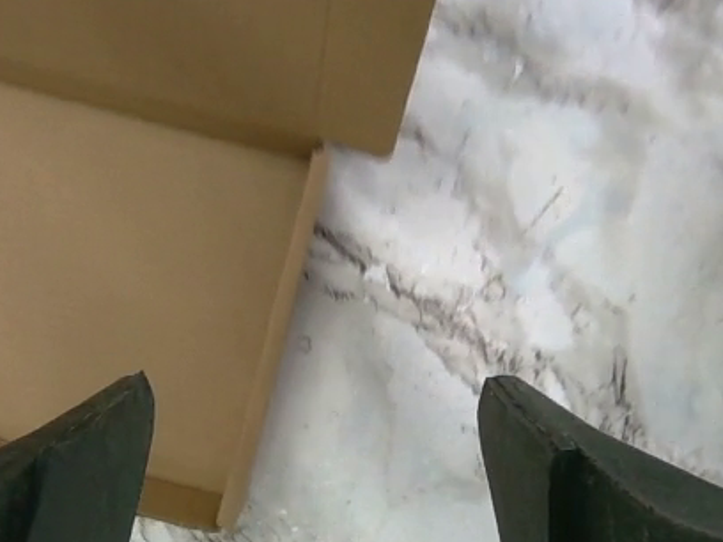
Along the viewing direction, how far away is the spot at (x=461, y=408) (mm)? A rough figure will do. Return JSON.
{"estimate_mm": 258}
need distance the spot at (x=461, y=408) to the spot at (x=0, y=534)
Report lengths in mm. A rough figure will do. Return JSON.
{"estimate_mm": 196}
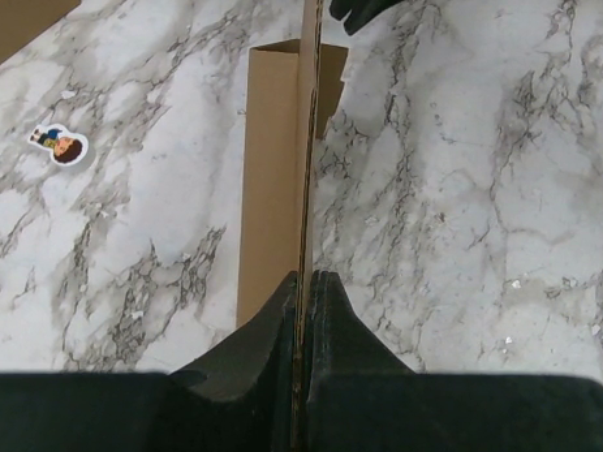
Along the viewing direction, how far away is the spot at (x=511, y=120) (mm)? A rough figure will do. Return JSON.
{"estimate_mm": 433}
need distance the spot at (x=354, y=212) to the spot at (x=511, y=120)
Report lengths in mm. A rough figure will do. Return JSON.
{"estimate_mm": 164}
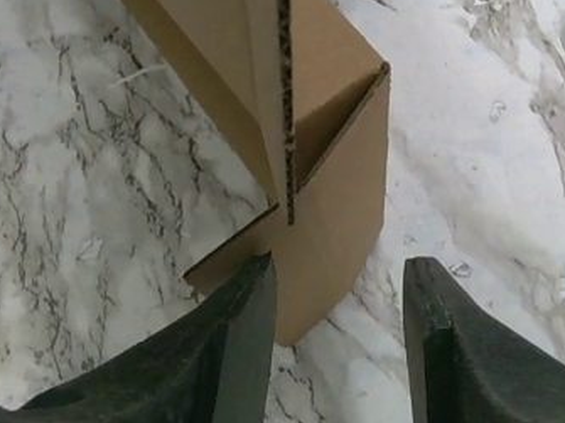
Along the viewing direction, how far away is the spot at (x=203, y=120) (mm)? A rough figure will do. Return JSON.
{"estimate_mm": 285}
need distance the spot at (x=466, y=21) to the spot at (x=203, y=120)
Report lengths in mm. A rough figure will do. Return JSON.
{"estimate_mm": 135}
